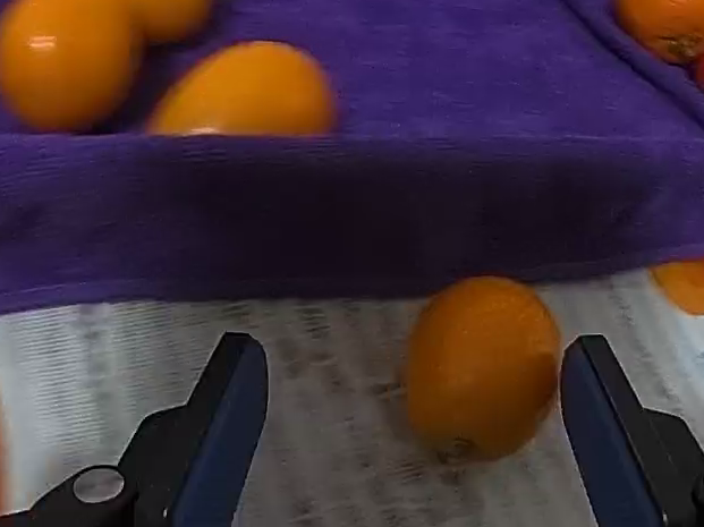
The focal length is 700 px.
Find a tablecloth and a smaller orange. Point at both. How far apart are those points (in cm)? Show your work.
Tablecloth: at (312, 519), depth ~ 11.6 cm
Smaller orange: at (481, 366), depth ~ 12.3 cm
Offset across the image ~ 4.2 cm
Depth offset = 12.3 - 11.6 = 0.7 cm
Distance = sqrt(offset across the image**2 + depth offset**2) = sqrt(4.2**2 + 0.7**2) = 4.3 cm
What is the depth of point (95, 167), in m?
0.108
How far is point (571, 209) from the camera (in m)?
0.156
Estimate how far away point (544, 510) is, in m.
0.131
